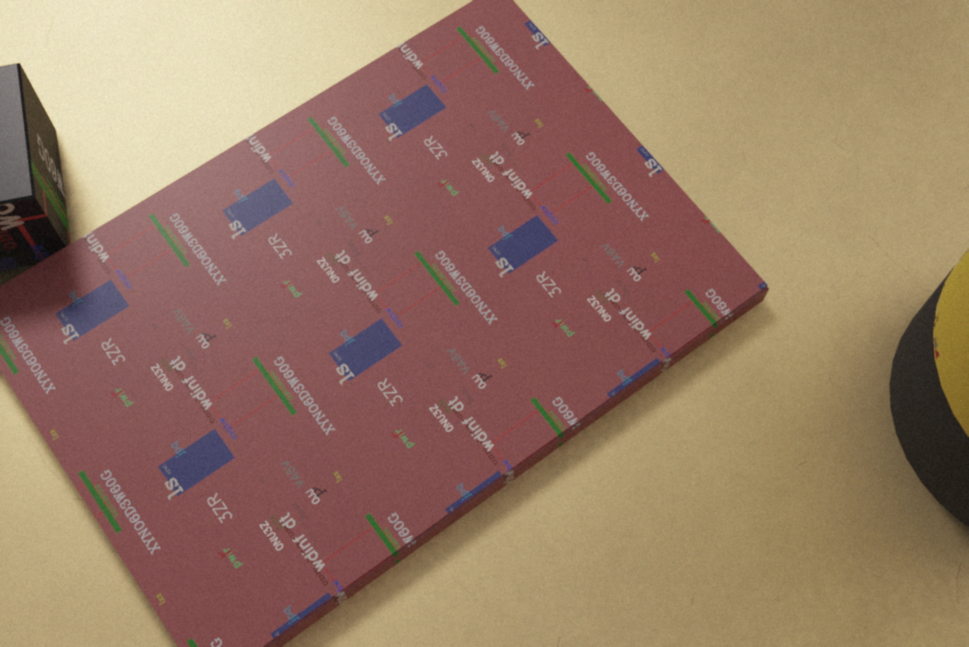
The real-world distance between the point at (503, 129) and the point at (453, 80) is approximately 2.3 cm.
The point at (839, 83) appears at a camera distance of 43.1 cm.
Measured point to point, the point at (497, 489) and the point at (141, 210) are 13.5 cm apart.
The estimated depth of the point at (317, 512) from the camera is 36.5 cm.
